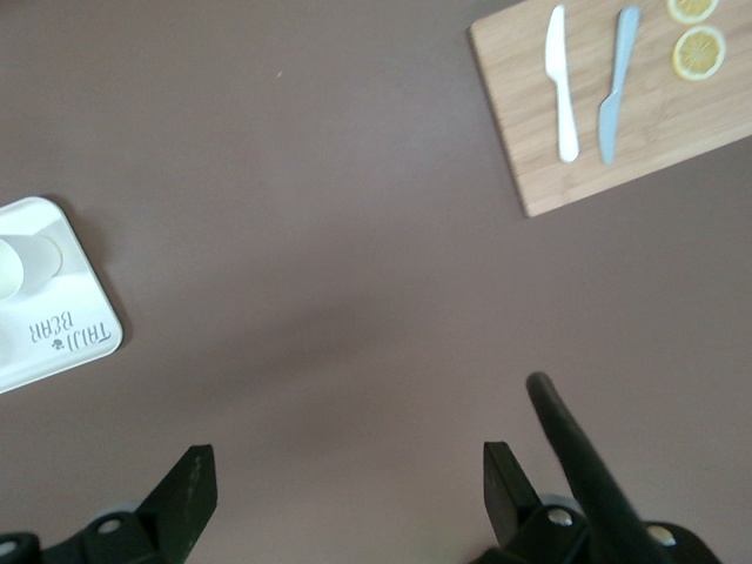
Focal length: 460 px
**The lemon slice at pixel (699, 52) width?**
5.9 cm

